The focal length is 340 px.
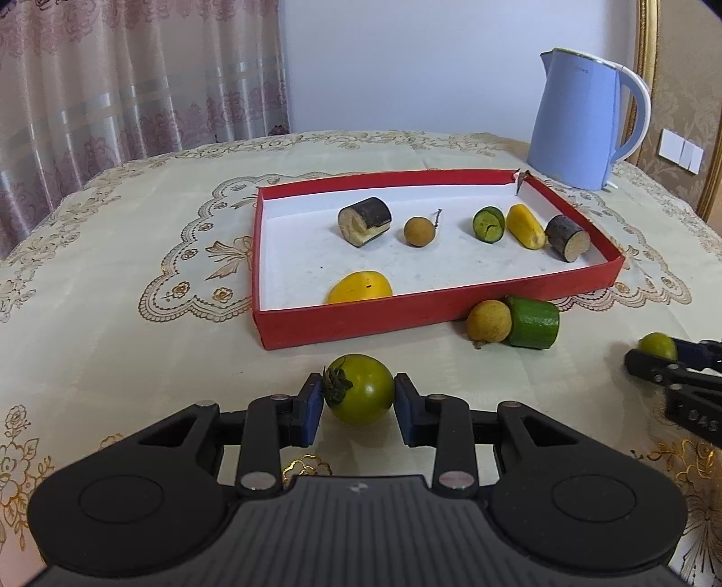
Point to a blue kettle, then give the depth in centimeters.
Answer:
(582, 120), 38.8 centimeters

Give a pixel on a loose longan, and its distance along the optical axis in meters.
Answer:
[488,319], 0.203 meters

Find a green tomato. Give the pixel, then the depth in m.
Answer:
(360,389), 0.135 m

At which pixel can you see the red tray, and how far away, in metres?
(361, 319), 0.205 metres

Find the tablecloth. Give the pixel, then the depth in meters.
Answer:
[136, 316], 0.236 meters

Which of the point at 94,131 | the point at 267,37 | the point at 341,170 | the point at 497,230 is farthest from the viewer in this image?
the point at 267,37

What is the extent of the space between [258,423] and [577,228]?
0.313m

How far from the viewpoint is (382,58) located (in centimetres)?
100.4

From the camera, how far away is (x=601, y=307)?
242 mm

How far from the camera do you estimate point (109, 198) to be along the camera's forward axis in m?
0.433

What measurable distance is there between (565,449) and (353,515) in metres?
0.050

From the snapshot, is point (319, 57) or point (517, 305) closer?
point (517, 305)

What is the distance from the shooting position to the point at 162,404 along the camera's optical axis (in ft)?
0.582

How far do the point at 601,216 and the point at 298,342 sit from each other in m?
0.436

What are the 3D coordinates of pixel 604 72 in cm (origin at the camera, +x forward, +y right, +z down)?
(32.3, 37.8, -35.0)

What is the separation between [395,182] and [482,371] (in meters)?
0.233

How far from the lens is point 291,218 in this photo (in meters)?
0.336

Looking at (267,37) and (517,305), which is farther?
(267,37)

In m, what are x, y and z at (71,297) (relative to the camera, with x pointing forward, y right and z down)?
(0.253, -0.294, -0.003)

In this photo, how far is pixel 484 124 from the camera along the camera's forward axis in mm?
1090

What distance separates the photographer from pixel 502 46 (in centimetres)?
86.2

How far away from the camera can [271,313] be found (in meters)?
0.189
